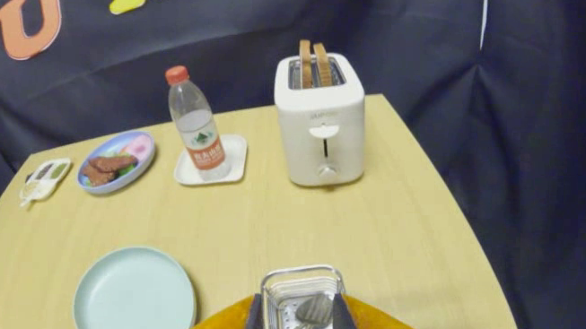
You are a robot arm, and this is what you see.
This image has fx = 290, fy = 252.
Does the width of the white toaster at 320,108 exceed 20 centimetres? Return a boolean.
false
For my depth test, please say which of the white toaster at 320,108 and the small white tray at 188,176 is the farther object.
small white tray
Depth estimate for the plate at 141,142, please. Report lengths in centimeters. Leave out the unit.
60.3
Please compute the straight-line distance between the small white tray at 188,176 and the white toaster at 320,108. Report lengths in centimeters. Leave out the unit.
30.2
